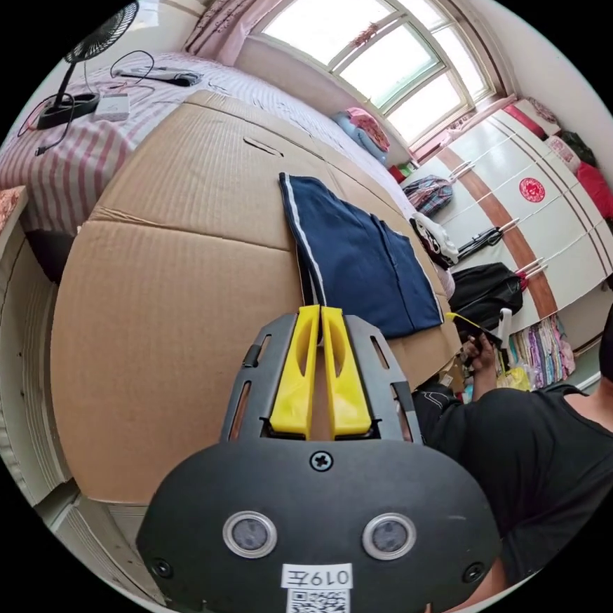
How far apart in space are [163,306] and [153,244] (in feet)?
0.398

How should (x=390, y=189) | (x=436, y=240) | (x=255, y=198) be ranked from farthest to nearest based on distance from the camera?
(x=390, y=189)
(x=436, y=240)
(x=255, y=198)

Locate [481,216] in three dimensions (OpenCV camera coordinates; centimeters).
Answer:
(333.1, -175.7, 260.9)

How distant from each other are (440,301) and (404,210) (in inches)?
56.60

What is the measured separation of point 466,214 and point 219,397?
4.631 m

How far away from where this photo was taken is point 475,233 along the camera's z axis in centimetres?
273.8

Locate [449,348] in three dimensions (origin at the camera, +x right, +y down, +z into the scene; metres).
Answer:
(0.838, 0.246, 0.959)

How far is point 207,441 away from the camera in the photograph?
22.1 centimetres

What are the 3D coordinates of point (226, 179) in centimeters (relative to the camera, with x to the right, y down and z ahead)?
(-22.3, -34.7, 45.5)

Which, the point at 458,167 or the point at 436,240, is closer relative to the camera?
the point at 436,240

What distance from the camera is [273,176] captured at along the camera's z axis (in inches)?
23.50

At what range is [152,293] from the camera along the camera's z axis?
0.256 metres

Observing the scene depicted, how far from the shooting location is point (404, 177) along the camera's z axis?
3.863m

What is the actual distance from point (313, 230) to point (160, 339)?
17.61 inches

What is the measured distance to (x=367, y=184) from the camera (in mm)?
1329

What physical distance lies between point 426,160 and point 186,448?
605.3 centimetres

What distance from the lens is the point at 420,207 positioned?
3401 millimetres

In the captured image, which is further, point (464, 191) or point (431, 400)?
point (464, 191)

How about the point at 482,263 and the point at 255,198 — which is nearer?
the point at 255,198

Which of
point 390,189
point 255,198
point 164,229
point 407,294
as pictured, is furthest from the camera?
point 390,189

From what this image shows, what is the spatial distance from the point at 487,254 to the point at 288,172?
3890 millimetres

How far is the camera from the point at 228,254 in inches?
14.57

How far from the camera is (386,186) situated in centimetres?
214.1
